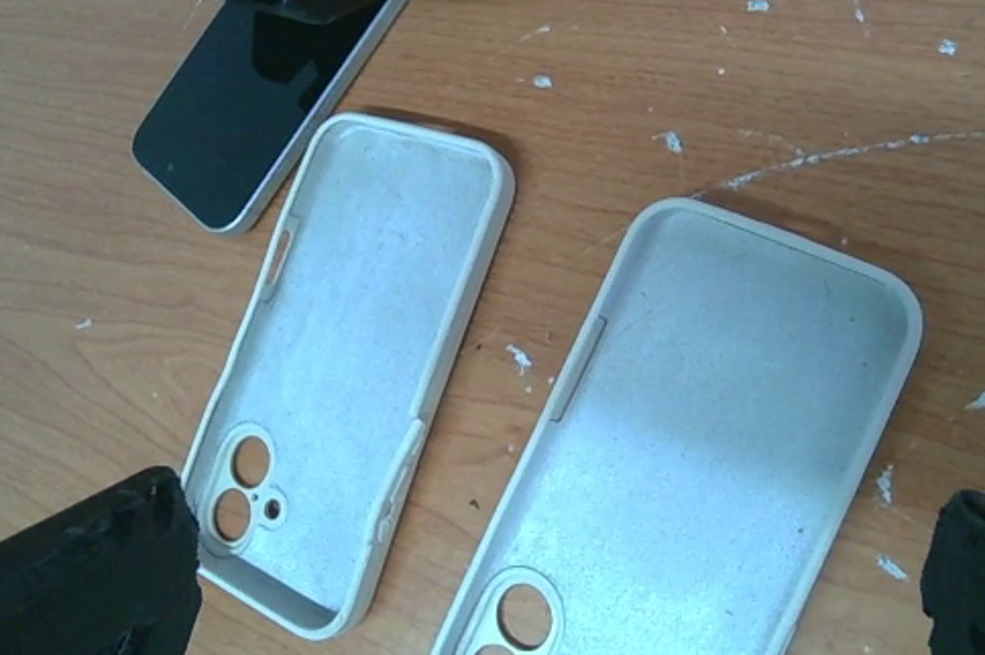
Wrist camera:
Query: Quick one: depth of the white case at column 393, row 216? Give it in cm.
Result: 25.8 centimeters
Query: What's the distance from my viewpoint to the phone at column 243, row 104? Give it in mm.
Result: 282 millimeters
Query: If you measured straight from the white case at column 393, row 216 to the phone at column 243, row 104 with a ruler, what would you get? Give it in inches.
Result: 3.0 inches
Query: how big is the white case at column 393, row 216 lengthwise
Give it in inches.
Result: 6.1 inches
